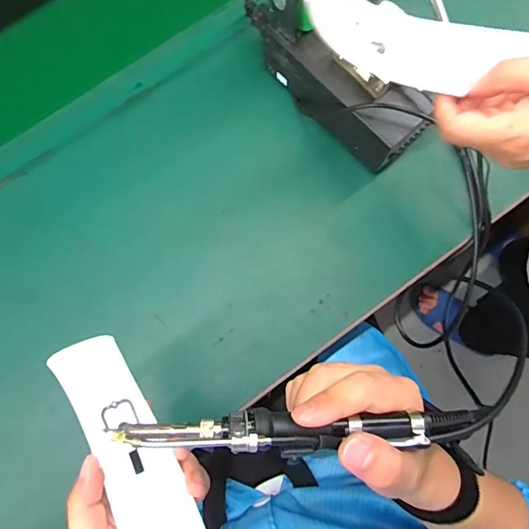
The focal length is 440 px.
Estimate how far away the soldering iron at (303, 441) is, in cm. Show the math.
Edge pixels: (110, 431), (470, 434)
Actual size across the view ≈ 20.3 cm
Size in pixels = √((470 - 110)² + (434 - 431)²) = 360 px
Distance from the camera = focal length × actual size / size in pixels = 440 × 20.3 / 360 = 24.8 cm
